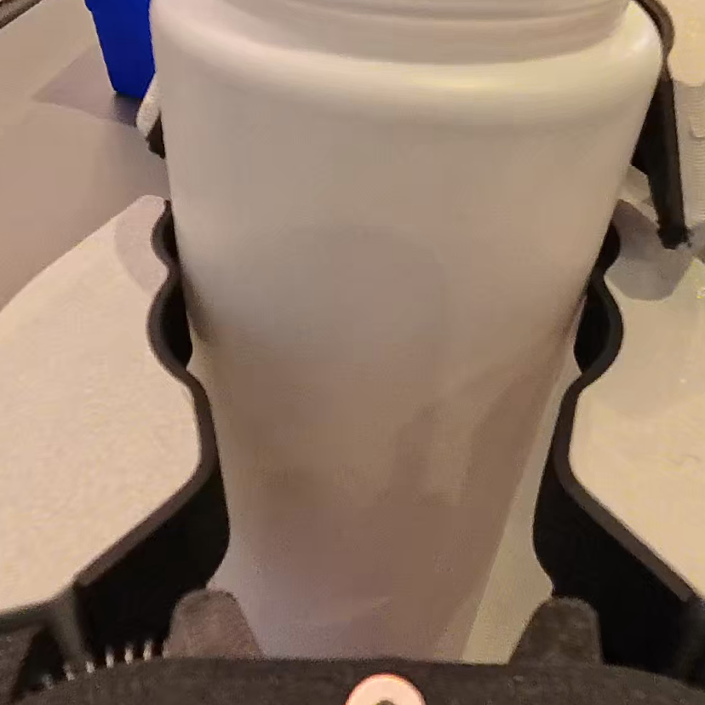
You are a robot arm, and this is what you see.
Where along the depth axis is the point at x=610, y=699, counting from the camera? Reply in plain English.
About 5.5 centimetres from the camera.
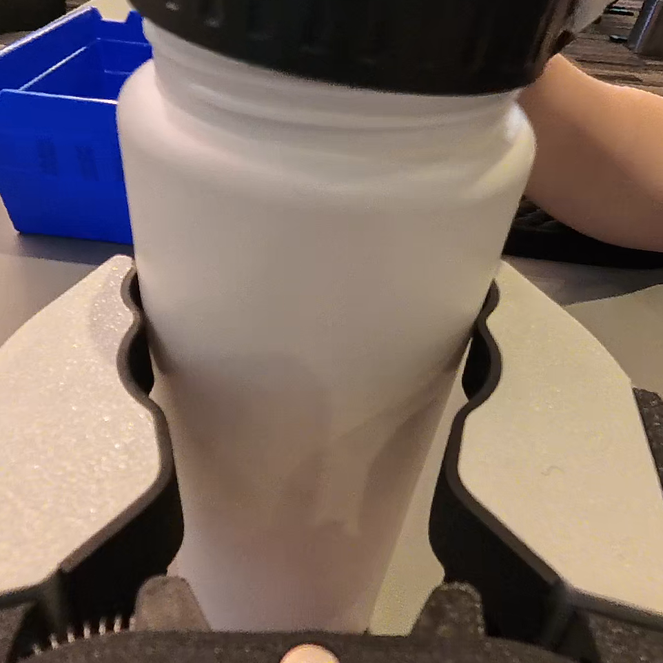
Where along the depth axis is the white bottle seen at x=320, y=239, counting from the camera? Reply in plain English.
About 7.6 centimetres from the camera.
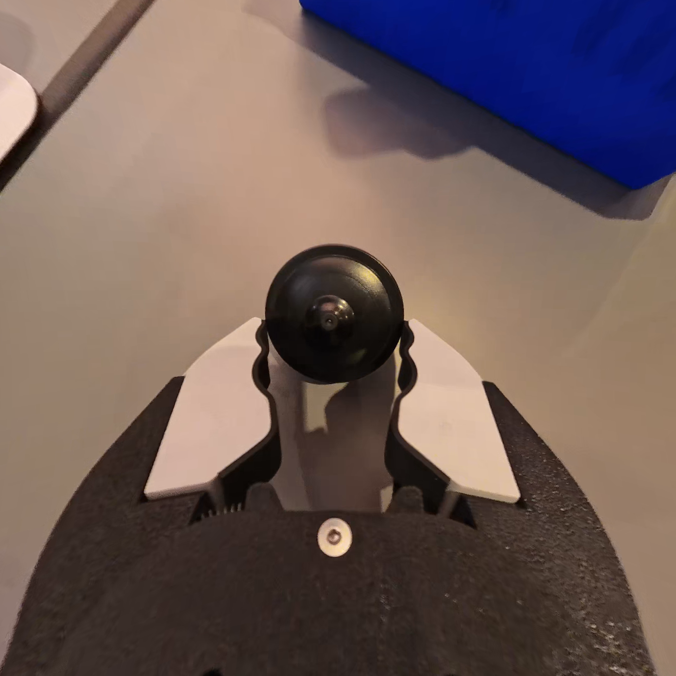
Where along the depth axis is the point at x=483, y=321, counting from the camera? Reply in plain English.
About 17.7 centimetres from the camera.
